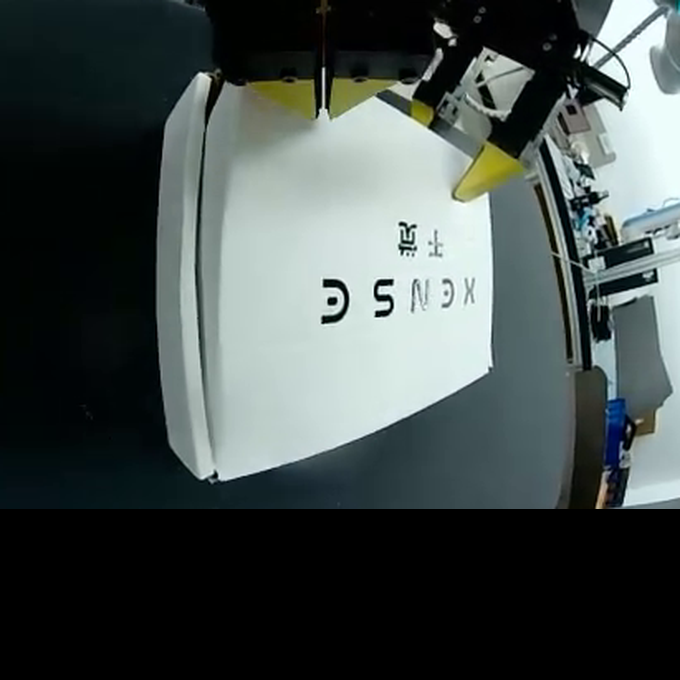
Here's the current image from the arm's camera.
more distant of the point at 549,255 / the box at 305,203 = the point at 549,255
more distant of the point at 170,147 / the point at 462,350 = the point at 462,350
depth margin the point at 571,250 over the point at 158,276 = 97.8 centimetres
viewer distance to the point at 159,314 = 11.1 centimetres
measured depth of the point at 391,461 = 18.9 centimetres
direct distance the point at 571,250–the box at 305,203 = 131.9 centimetres
